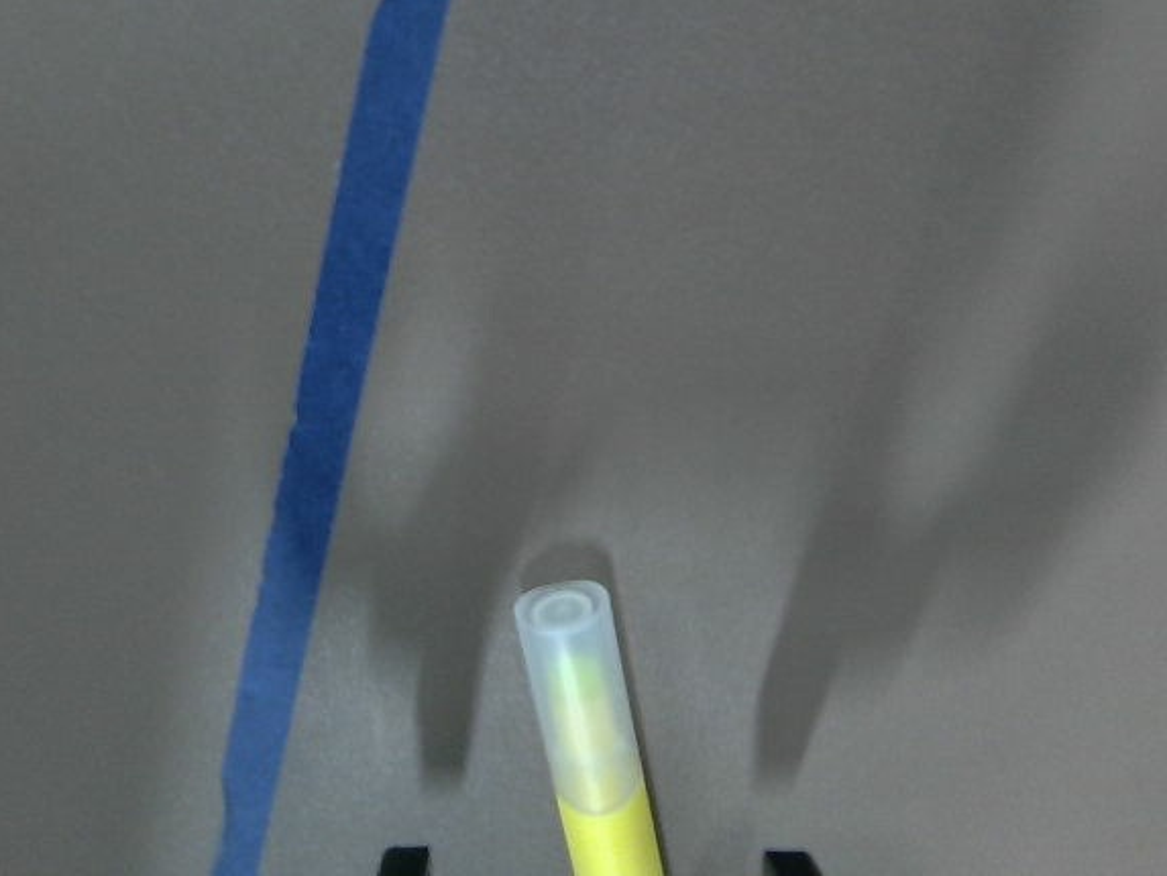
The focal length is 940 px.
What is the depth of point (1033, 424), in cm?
15.0
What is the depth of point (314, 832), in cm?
17.5
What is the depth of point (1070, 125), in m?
0.14
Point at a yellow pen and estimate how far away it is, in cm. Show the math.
Position in the image: (591, 756)
Endpoints: (543, 742), (635, 724)
Span in pixels = sqrt((635 - 543)^2 + (742 - 724)^2) = 94 px
Physical span: about 1.6 cm
Distance from the camera = focal length * physical span / span in pixels = 940 * 1.6 / 94 = 16.0 cm
